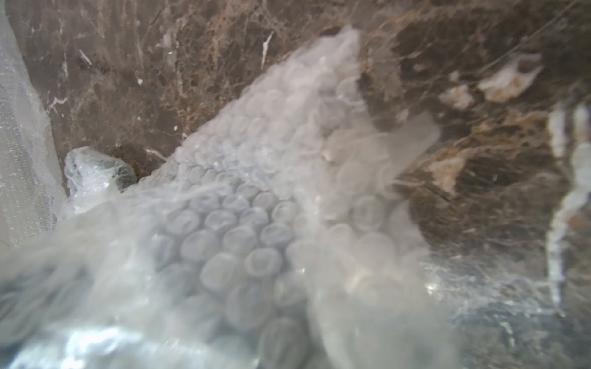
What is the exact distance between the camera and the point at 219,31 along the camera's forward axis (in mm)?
132

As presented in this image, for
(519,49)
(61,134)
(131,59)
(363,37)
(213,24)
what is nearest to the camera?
(519,49)

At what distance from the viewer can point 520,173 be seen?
0.08 meters

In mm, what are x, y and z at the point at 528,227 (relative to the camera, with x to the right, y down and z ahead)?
(92, 16, 81)

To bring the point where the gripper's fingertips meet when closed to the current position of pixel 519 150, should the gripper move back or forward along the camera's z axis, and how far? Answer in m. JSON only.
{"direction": "back", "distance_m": 0.017}

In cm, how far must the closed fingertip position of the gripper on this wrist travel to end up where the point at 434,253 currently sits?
6.9

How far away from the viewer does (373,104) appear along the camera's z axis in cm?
9.8

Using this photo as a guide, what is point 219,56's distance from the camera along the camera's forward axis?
0.445 ft

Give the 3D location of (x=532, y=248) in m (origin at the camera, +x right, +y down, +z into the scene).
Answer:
(0.094, 0.024, 0.081)

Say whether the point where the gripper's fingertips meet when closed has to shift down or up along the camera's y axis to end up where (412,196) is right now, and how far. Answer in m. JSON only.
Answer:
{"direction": "up", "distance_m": 0.045}

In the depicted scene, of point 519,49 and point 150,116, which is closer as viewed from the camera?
point 519,49

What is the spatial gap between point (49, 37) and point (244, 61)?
0.31 meters

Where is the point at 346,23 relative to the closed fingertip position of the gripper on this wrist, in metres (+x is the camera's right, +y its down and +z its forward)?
(0.024, -0.120, 0.002)

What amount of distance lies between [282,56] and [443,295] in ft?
0.46

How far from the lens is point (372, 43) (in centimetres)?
9.4

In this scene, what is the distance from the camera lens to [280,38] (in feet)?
0.37

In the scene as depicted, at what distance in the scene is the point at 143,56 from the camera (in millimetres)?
173

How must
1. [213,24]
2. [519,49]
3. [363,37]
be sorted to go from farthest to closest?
[213,24], [363,37], [519,49]

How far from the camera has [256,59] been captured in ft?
0.40

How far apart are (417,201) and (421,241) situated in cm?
1.9

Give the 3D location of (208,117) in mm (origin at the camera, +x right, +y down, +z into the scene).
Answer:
(-63, -45, 152)

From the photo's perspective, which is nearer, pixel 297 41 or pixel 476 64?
pixel 476 64

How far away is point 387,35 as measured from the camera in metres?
0.09

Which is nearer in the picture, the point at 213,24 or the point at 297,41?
the point at 297,41

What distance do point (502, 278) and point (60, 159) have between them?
0.52 metres

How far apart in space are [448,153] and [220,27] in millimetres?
144
